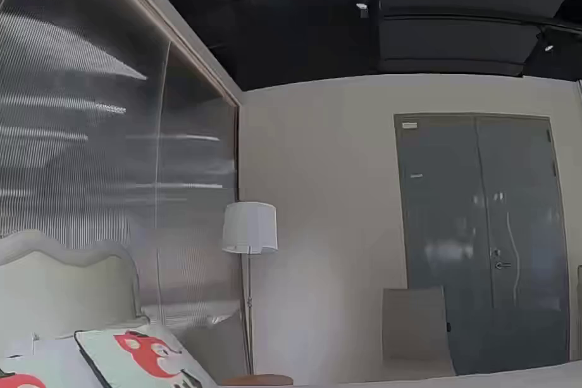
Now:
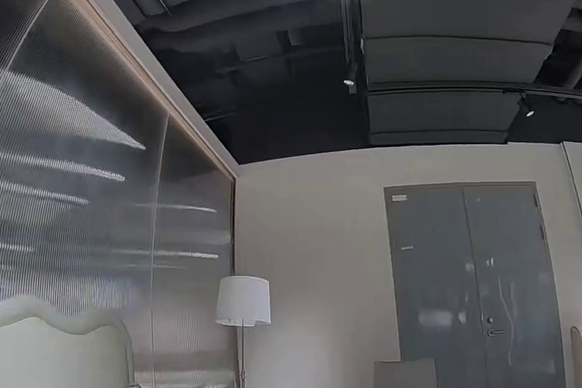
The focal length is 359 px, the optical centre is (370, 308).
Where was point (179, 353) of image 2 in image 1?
[185, 282]
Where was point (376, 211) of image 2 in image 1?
[385, 138]
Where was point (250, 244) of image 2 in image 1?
[254, 171]
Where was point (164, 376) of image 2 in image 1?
[169, 309]
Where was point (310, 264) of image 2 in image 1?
[317, 191]
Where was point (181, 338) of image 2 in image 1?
[187, 267]
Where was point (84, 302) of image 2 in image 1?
[87, 237]
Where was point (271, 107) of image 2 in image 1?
[276, 33]
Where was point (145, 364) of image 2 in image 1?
[150, 296]
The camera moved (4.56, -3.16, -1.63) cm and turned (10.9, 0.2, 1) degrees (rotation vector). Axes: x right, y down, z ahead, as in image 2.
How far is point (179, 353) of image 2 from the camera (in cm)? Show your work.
In image 1: (185, 282)
Lens distortion: too large to triangulate
Depth by eye ≈ 198.9 cm
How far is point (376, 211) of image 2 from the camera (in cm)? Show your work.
In image 1: (385, 138)
Lens distortion: too large to triangulate
Depth by eye ≈ 306.2 cm
